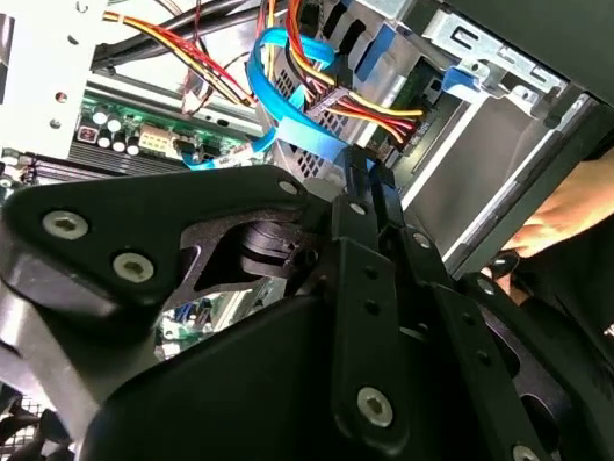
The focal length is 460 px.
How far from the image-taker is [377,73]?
212mm

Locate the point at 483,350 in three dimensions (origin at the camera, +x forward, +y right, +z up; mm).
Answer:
(86, 33, -23)

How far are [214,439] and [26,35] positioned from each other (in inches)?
5.12

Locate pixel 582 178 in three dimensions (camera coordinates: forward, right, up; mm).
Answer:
(468, 291, 55)

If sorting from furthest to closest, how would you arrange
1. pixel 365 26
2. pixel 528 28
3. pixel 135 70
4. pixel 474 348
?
pixel 135 70, pixel 365 26, pixel 528 28, pixel 474 348

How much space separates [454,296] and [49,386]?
7.7cm

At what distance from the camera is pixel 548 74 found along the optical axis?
0.614 feet

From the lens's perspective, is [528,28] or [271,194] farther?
[528,28]

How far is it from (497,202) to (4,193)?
12.62 inches

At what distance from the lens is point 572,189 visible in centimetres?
46.5

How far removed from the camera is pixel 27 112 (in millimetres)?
148

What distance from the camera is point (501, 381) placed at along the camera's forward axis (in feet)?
0.264

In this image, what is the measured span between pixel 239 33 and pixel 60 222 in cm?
25.7

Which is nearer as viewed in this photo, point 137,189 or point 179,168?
point 137,189

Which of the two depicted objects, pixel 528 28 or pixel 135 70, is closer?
pixel 528 28

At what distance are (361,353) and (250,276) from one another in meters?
0.051

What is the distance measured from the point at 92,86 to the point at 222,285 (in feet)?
0.794

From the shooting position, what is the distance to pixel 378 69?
8.37 inches

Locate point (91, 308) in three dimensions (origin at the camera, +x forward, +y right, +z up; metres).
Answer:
(0.069, -0.032, -0.011)

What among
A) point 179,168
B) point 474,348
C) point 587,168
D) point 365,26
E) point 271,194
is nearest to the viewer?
point 474,348

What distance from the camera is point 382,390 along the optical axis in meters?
0.069

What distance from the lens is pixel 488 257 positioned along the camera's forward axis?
25.8 cm

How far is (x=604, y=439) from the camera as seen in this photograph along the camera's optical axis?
8.3 centimetres
